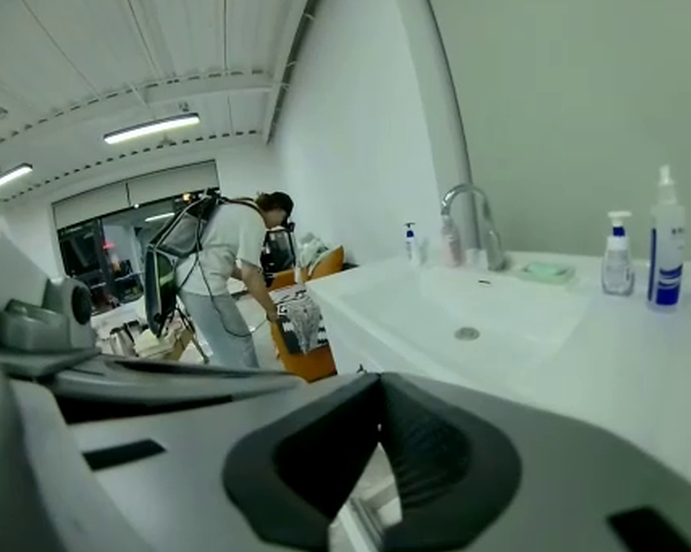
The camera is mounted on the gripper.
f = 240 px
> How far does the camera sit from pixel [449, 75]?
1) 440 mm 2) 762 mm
2) 762 mm
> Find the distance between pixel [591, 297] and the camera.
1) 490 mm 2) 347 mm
2) 347 mm
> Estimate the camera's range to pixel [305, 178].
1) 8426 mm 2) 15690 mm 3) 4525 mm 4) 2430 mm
4) 2430 mm
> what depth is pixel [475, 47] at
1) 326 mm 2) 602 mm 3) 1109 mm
2) 602 mm
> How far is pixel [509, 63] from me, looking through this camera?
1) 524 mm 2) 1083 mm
1) 524 mm
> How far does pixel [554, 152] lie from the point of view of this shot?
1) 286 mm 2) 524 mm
2) 524 mm
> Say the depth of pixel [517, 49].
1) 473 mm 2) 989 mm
1) 473 mm
